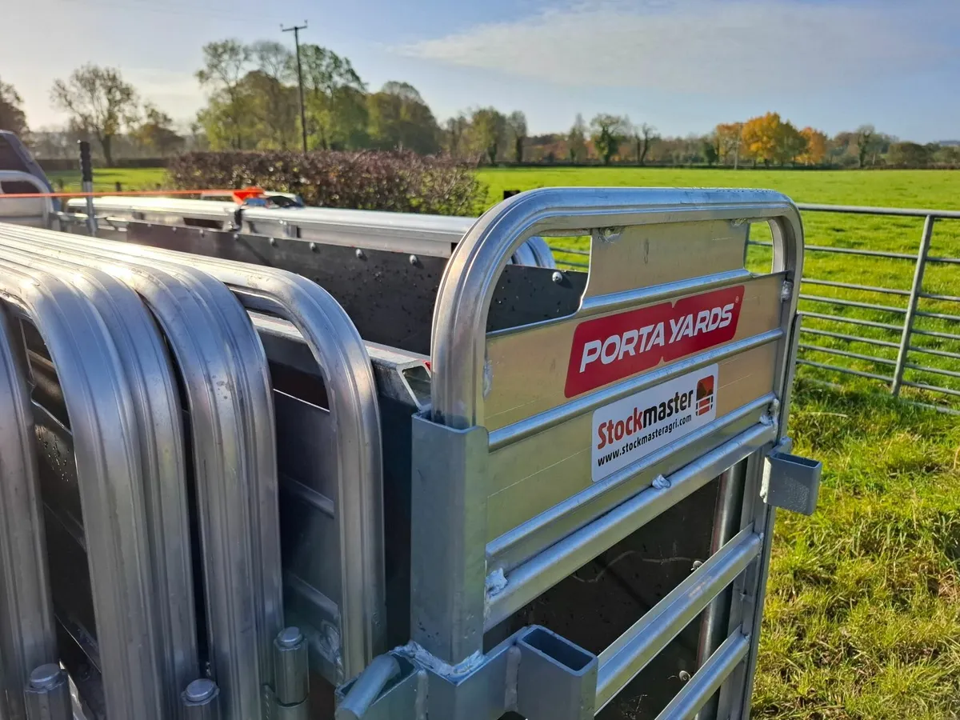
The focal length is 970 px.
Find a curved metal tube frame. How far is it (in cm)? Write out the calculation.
Location: (562, 220)
Opposite edges: (433, 326), (778, 194)
Apparent size = √((778 − 433)² + (326 − 194)²) = 369 px
True size ≈ 54.3 cm
Depth = focal length × true size ÷ apparent size = 970 × 54.3 ÷ 369 = 142.7 cm
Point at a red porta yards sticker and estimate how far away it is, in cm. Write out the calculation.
Location: (650, 337)
Opposite edges: (567, 368), (742, 302)
Apparent size = √((742 − 567)² + (368 − 302)²) = 187 px
True size ≈ 33.6 cm
Depth = focal length × true size ÷ apparent size = 970 × 33.6 ÷ 187 = 174.3 cm
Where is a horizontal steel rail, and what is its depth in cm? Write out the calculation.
Location: (673, 615)
Opposite edges: (596, 696), (755, 533)
Apparent size = √((755 − 596)² + (696 − 533)²) = 228 px
True size ≈ 46.2 cm
Depth = focal length × true size ÷ apparent size = 970 × 46.2 ÷ 228 = 196.6 cm
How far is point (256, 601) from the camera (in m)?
1.58
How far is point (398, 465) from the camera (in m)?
1.59
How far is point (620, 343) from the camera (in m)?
1.68
